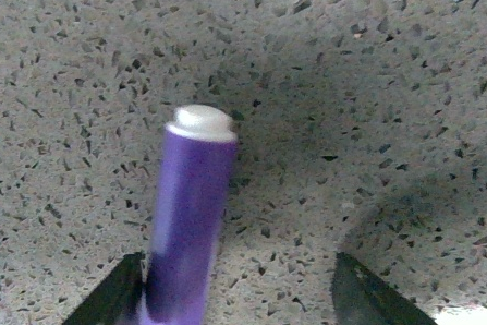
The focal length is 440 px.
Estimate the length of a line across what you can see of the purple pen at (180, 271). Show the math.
Physical span ≈ 1.4 cm
Opposite edges: (149, 267), (208, 276)
Span in the image = √((208 − 149)² + (276 − 267)²) = 60 px
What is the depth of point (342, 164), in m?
0.096
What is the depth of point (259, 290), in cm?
10.6
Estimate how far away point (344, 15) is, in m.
0.089
